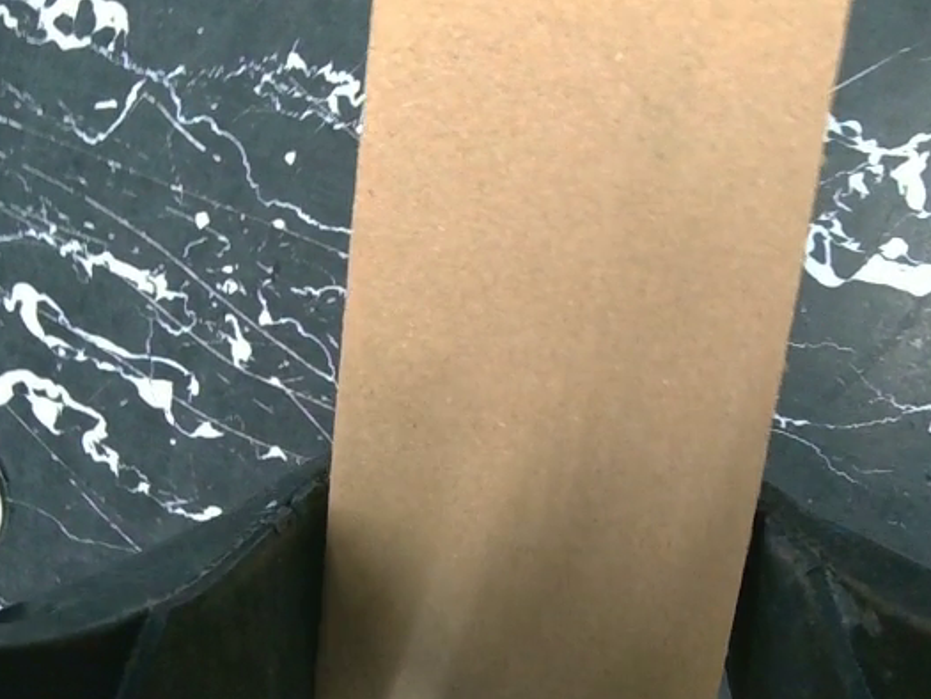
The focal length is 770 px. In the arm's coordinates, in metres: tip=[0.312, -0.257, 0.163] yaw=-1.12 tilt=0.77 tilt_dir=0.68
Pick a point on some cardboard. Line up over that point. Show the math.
Cardboard: pixel (600, 73)
Going straight down, the gripper lands at: (525, 464)
Offset right in the image ≈ 0.019 m
Offset up in the image ≈ 0.061 m
Image right, in the arm's axes = (cos(yaw), sin(yaw)) = (cos(-1.12), sin(-1.12)) = (0.436, -0.900)
Image up, in the arm's axes = (-sin(yaw), cos(yaw)) = (0.900, 0.436)
Move = offset right × image right + offset up × image up = 0.019 × (0.436, -0.900) + 0.061 × (0.900, 0.436) = (0.063, 0.009) m
Goal = tip + move = (0.312, -0.257) + (0.063, 0.009) = (0.375, -0.248) m
Length of the move = √(0.063² + 0.009²) = 0.064 m
Lined up already (within 0.02 m)? 0.064 ≥ 0.02, so no
